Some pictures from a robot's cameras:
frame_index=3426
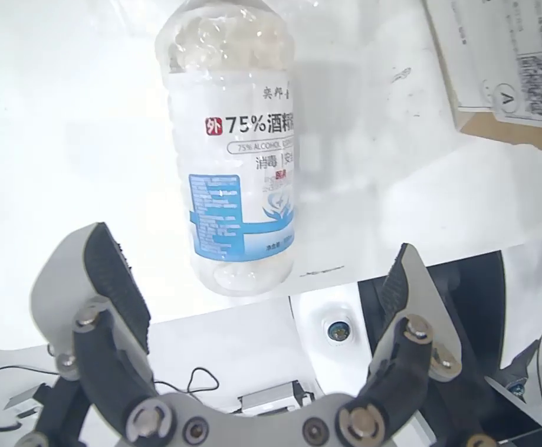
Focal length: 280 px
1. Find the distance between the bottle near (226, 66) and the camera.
11.8 centimeters
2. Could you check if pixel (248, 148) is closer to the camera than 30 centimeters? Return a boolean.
true
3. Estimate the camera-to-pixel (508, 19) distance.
11.4 centimeters
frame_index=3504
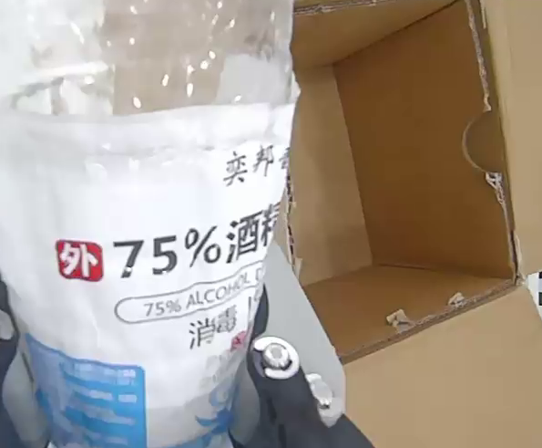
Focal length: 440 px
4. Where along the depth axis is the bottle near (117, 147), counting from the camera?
5.9 centimeters
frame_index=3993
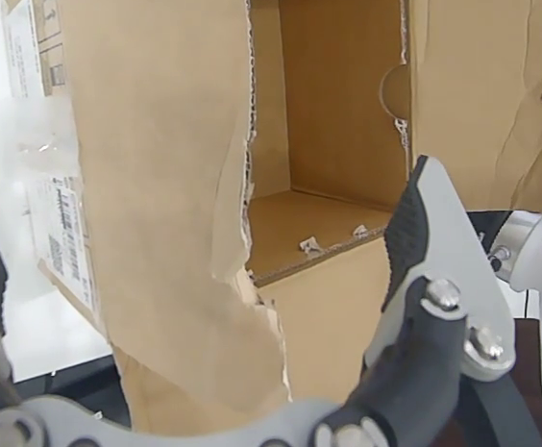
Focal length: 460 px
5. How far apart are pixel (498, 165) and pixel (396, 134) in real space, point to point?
9.4 centimeters
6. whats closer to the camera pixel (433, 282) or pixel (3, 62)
pixel (433, 282)
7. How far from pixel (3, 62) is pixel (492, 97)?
42.4 centimeters
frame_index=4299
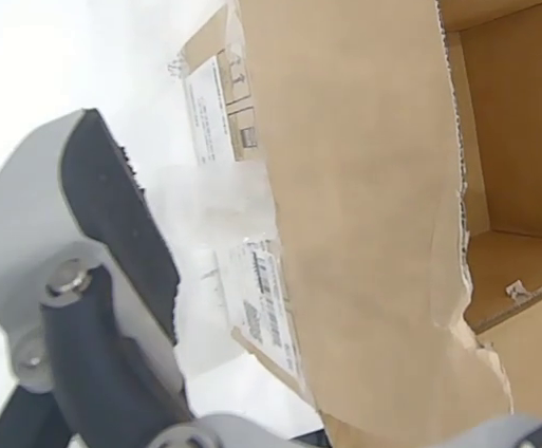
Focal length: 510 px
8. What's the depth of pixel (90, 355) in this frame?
8.2 centimeters
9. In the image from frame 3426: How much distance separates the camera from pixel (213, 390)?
116.7 centimeters
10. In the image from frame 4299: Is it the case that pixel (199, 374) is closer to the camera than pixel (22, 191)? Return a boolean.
false
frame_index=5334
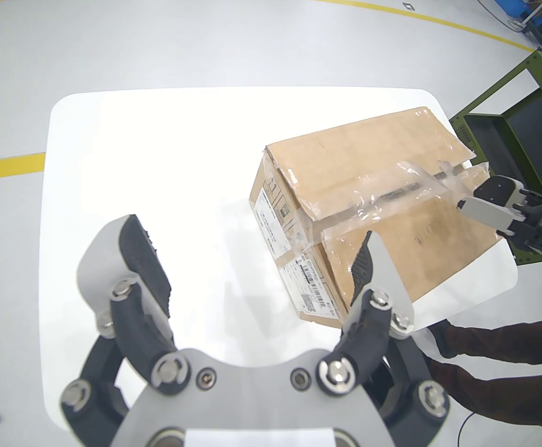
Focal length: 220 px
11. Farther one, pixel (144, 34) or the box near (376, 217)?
pixel (144, 34)
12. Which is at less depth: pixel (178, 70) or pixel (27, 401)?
pixel (27, 401)
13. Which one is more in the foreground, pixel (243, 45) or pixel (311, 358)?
pixel (311, 358)
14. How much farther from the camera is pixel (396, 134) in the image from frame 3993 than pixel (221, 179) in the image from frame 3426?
31.4 centimeters
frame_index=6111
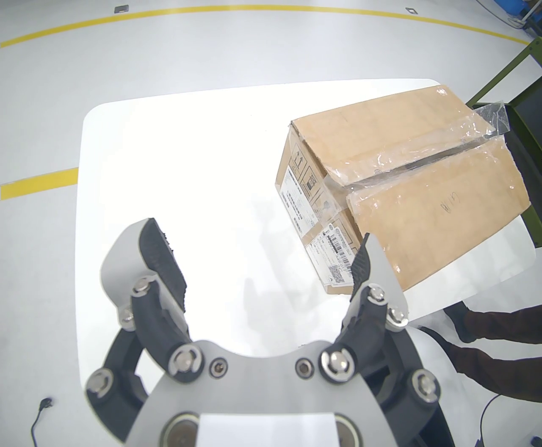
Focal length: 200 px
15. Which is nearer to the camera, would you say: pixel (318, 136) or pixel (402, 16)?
pixel (318, 136)
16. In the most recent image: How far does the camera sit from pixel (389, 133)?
26.0 centimeters
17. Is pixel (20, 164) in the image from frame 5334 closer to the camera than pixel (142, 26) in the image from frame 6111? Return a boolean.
true
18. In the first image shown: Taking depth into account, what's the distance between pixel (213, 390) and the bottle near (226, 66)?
133.5 centimeters
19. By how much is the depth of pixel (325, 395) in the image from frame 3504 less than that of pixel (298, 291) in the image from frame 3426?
13.7 centimeters
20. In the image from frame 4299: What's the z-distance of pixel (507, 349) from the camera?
33.7 centimeters
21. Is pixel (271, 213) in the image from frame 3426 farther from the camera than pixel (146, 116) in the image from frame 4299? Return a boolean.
false
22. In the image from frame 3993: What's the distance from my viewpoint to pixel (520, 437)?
8.7 centimeters
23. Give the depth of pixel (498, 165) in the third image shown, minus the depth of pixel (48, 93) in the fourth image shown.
7.4 centimeters
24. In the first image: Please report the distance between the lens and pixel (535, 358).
68.4 centimeters
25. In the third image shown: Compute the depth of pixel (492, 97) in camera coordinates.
43.0 centimeters
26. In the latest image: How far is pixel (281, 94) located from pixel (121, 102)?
37.8 centimeters
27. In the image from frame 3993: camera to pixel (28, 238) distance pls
36.8 centimeters
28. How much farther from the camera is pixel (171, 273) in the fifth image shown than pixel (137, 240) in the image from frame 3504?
28.2 centimeters
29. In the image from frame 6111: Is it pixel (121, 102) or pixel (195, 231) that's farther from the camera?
pixel (121, 102)
